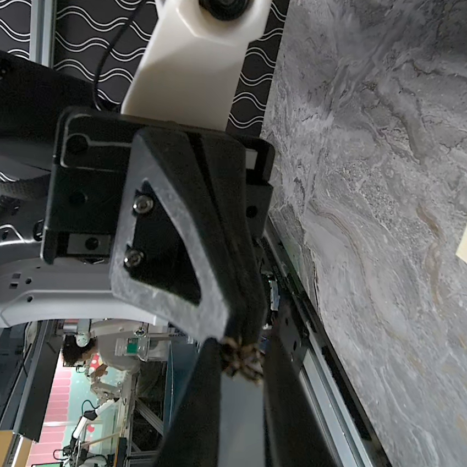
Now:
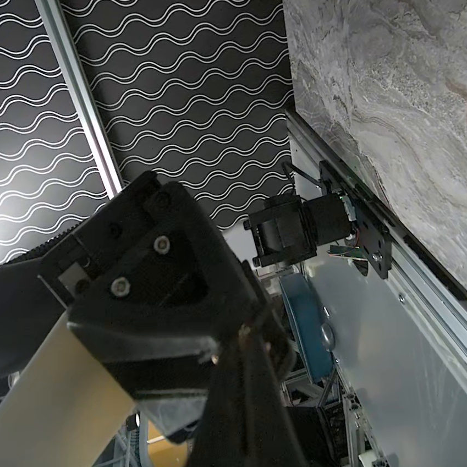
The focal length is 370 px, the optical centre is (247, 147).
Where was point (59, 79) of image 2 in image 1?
[23, 45]
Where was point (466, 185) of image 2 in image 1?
[407, 317]
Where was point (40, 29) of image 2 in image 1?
out of view
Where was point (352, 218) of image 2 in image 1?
[274, 307]
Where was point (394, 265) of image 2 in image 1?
[302, 374]
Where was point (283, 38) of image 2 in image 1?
[261, 105]
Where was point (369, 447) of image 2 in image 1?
out of view
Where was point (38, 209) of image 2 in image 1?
out of view
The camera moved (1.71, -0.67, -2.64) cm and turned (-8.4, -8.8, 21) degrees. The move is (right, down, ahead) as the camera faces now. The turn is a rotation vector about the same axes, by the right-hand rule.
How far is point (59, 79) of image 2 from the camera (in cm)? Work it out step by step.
In image 1: (23, 45)
Lens distortion: small, but non-square pixels can throw off triangulation
Estimated depth ≈ 66.3 cm
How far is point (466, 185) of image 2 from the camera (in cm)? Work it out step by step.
In image 1: (407, 317)
Lens distortion: small, but non-square pixels can throw off triangulation
Estimated depth ≈ 29.2 cm
